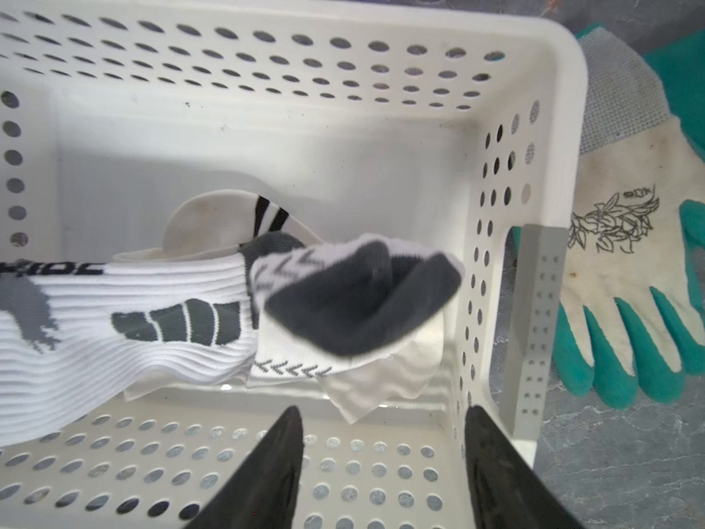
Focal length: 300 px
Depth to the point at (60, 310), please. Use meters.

I'd say 0.139 meters.

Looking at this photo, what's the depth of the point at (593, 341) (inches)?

Maybe 6.4 inches.

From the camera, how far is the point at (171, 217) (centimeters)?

Around 20.0 centimeters.

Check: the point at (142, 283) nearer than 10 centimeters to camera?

no

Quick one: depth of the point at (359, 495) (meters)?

0.156 meters.

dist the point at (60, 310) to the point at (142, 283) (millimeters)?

36 millimeters

